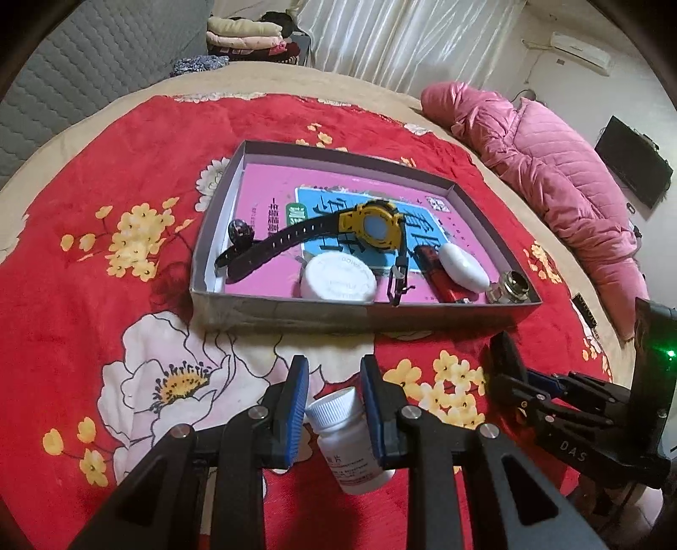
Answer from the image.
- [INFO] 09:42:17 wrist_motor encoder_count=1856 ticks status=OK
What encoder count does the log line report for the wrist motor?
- 1856 ticks
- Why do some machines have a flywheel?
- A flywheel stores rotational energy and helps keep the machine's speed steady.
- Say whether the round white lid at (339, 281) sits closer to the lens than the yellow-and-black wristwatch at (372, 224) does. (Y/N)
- Y
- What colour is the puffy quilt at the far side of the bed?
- Pink
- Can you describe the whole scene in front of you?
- A shallow box holding a watch and several small objects sits on a bed with a floral cover, and a white bottle lies between my gripper's jaws. Another gripper is visible on the right. Behind the bed are a pink quilt, pale curtains, some folded fabric and a dark screen on the wall.
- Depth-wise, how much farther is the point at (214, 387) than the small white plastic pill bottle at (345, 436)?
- About 3.7 centimetres further away.
